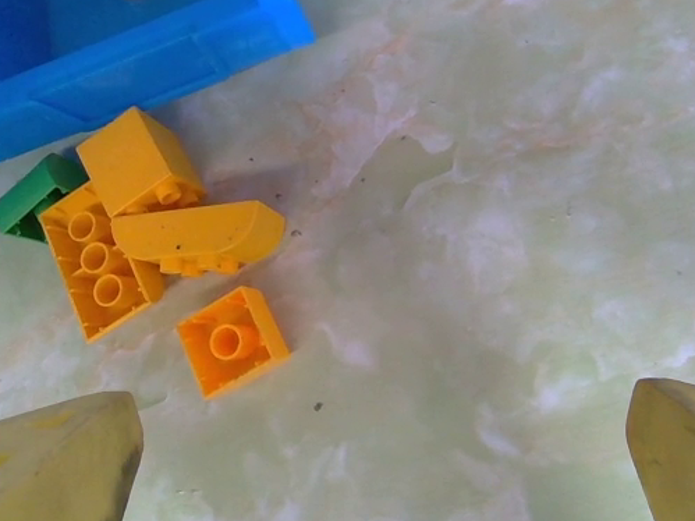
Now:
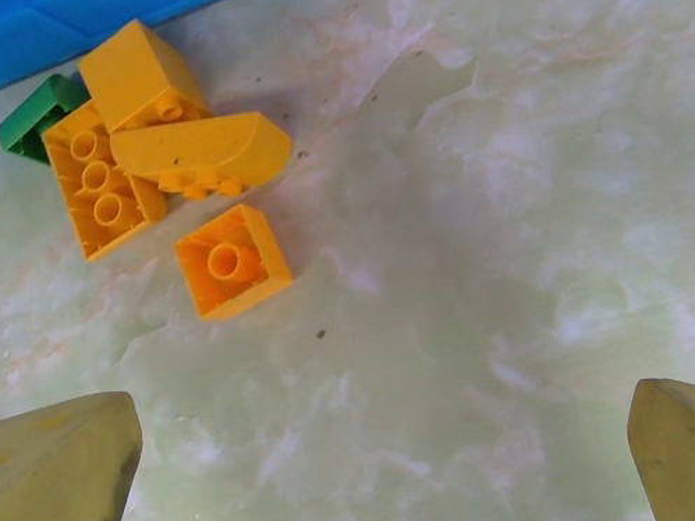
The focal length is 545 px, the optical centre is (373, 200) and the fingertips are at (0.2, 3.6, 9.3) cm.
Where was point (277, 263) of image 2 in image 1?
[276, 340]
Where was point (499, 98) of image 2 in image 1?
[478, 181]
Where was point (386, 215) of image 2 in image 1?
[377, 291]
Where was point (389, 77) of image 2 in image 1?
[376, 160]
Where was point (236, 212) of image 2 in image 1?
[236, 294]
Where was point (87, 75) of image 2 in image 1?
[85, 160]
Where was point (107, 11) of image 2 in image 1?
[107, 99]
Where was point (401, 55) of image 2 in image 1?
[387, 139]
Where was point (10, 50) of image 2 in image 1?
[9, 136]
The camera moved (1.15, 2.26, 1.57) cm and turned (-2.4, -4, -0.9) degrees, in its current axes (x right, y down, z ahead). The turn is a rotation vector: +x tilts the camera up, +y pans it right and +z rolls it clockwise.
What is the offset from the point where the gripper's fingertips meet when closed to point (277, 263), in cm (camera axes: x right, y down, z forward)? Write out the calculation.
Match in image 1: (276, 340)
Lens distortion: small
Corrected for the turn = (276, 340) rotated by (2.4, 4, 0.9) degrees = (314, 313)
Disparity in y = 313 - 263 = 50 px
Pixels from centre = 313 - 200 = 113 px
Depth = (focal length · move down - pixels from centre · move ahead) / disparity = (545 · 2.26 - 113 · 1.57) / 50 = (1231.7 - 177.41) / 50 = 1054.29 / 50 = 21.1 cm
Right of the camera = (x - centre x) · depth / focal length = (277 - 373) · 21.1 / 545 = -3.7 cm
Down from the camera = (y - centre y) · depth / focal length = (263 - 200) · 21.1 / 545 = 2.4 cm
Offset = (right, down, depth) - fingertips = (-3.7, 2.4, 21.1) - (0.2, 3.6, 9.3) = (-3.9, -1.2, 11.8) cm
Is that point where the fingertips would close? no
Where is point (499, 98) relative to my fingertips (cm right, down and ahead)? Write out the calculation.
Match in image 1: (478, 181)
Lens distortion: small
Corrected for the turn = (478, 181) rotated by (2.4, 4, 0.9) degrees = (519, 160)
Disparity in y = 160 - 98 = 62 px
Pixels from centre = 160 - 200 = -40 px
Depth = (focal length · move down - pixels from centre · move ahead) / disparity = (545 · 2.26 - (-40) · 1.57) / 62 = (1231.7 - (-62.8)) / 62 = 1294.5 / 62 = 20.9 cm
Right of the camera = (x - centre x) · depth / focal length = (499 - 373) · 20.9 / 545 = 4.8 cm
Down from the camera = (y - centre y) · depth / focal length = (98 - 200) · 20.9 / 545 = -3.9 cm
Offset = (right, down, depth) - fingertips = (4.8, -3.9, 20.9) - (0.2, 3.6, 9.3) = (4.6, -7.5, 11.6) cm
Is that point where the fingertips would close? no
